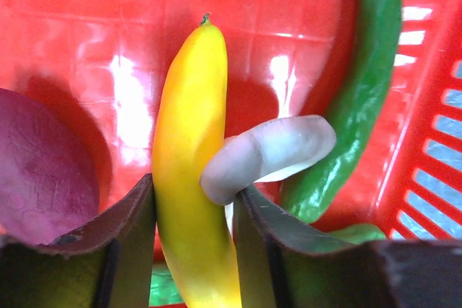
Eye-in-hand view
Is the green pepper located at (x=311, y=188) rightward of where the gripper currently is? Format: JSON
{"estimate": true}
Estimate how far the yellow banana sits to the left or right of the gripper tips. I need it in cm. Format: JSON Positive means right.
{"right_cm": -0.2}
